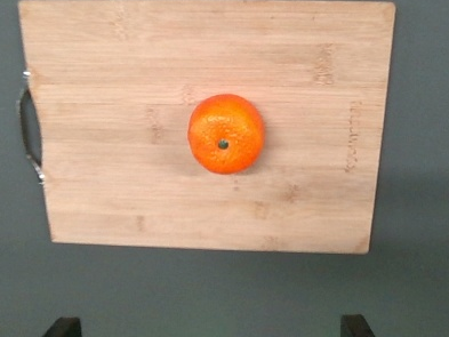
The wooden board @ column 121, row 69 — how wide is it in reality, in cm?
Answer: 32.5 centimetres
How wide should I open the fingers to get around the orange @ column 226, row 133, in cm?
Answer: 6.3 centimetres
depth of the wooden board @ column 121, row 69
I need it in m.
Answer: 0.406 metres
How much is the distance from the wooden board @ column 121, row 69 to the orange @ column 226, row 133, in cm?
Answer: 12.4 centimetres
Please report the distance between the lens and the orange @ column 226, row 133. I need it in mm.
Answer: 362 millimetres
